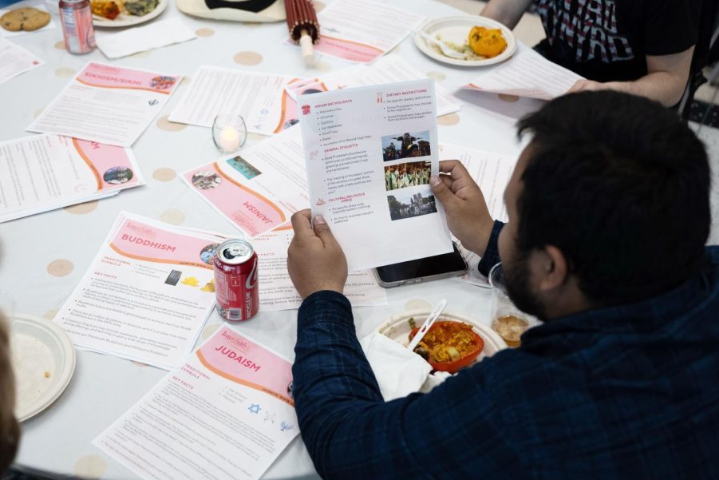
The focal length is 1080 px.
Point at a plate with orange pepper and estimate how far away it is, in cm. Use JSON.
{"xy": [444, 339], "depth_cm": 148.7}
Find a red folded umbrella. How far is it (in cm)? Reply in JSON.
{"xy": [299, 5], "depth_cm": 210.1}
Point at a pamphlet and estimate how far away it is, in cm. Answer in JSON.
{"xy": [33, 176], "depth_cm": 173.8}
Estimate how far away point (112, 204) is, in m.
1.698
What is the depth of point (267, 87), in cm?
196.2
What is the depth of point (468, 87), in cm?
195.9
